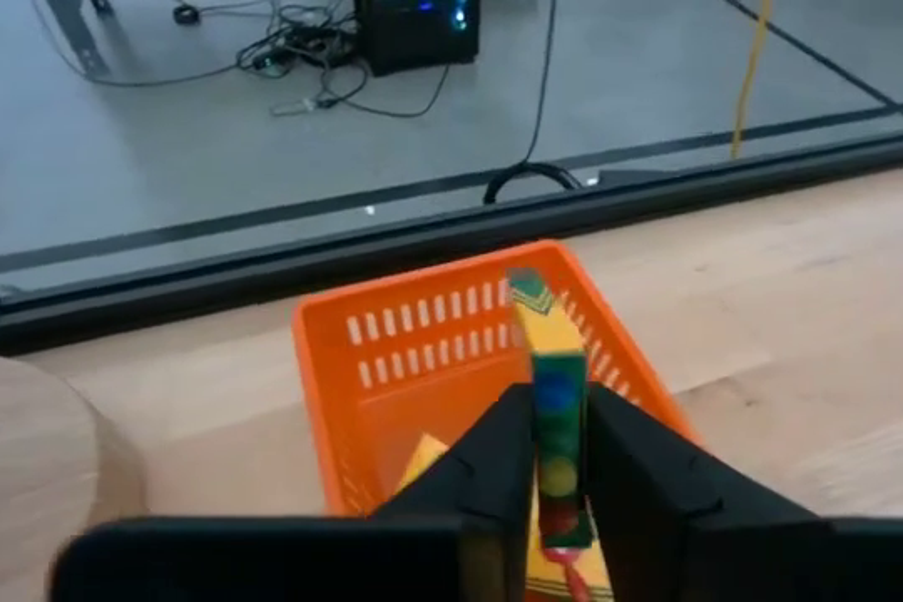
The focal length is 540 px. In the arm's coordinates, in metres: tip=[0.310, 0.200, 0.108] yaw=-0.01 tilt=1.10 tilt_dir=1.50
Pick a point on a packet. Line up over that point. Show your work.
Packet: at (547, 402)
Going straight down, the gripper lands at: (553, 401)
Offset right in the image ≈ -0.004 m
Offset up in the image ≈ -0.010 m
Image right, in the arm's axes = (cos(yaw), sin(yaw)) = (cos(-0.01), sin(-0.01)) = (1.000, -0.010)
Image up, in the arm's axes = (-sin(yaw), cos(yaw)) = (0.010, 1.000)
Move = offset right · image right + offset up · image up = -0.004 · (1.000, -0.010) + (-0.010) · (0.010, 1.000) = (-0.004, -0.010) m
Goal = tip + move = (0.310, 0.200) + (-0.004, -0.010) = (0.306, 0.190) m
Distance to move = √((-0.004)² + (-0.010)²) = 0.011 m
Lined up before moving (within 0.02 m)? 0.011 < 0.02, so yes
